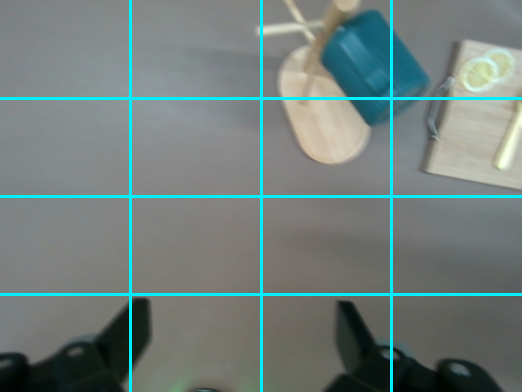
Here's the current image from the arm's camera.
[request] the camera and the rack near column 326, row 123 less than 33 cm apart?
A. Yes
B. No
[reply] B
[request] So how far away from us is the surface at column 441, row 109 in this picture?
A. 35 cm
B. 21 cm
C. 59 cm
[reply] C
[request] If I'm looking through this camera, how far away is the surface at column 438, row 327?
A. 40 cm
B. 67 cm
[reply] B
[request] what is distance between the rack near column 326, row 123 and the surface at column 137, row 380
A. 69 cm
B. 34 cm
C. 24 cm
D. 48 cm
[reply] A
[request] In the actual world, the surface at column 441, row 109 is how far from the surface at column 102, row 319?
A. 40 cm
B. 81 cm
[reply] B
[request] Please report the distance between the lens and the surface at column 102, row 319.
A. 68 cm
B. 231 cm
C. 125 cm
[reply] A
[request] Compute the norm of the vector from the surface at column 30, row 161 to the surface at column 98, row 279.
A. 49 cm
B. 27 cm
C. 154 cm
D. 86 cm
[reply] B
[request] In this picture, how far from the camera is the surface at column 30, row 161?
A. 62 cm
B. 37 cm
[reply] A
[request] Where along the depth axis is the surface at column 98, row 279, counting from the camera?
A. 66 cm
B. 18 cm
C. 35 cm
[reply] A
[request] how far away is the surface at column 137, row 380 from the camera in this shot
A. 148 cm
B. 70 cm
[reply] B
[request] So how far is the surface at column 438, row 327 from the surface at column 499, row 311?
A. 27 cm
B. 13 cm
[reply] B
